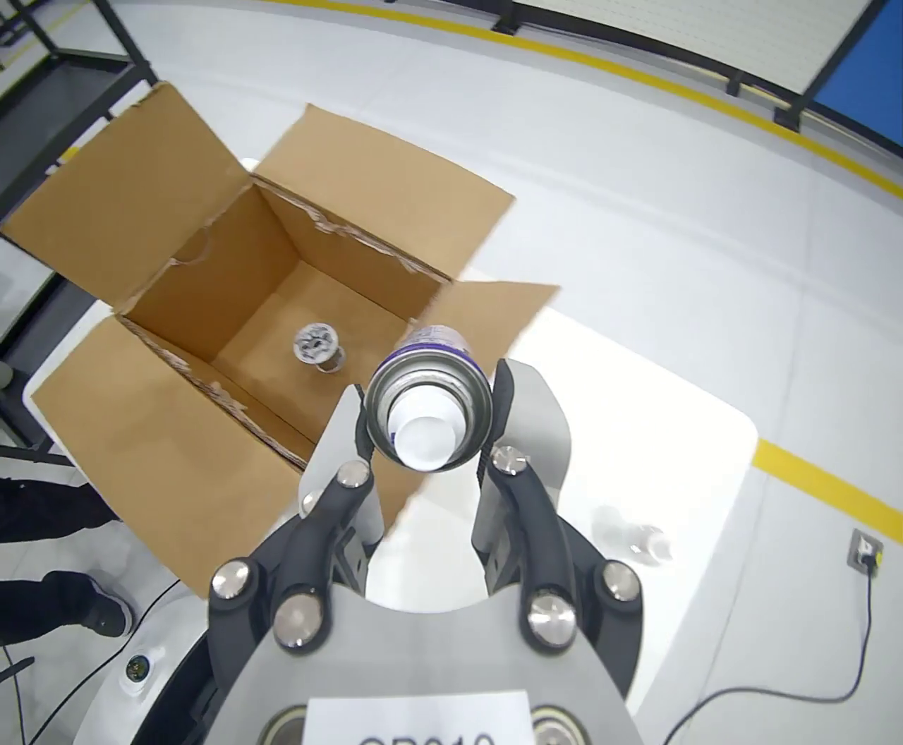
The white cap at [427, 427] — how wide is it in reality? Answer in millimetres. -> 20 mm
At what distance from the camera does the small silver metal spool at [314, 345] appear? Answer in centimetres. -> 44.2 cm
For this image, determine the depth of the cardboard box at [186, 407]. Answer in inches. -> 12.3 in
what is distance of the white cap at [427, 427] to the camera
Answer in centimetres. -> 8.7 cm
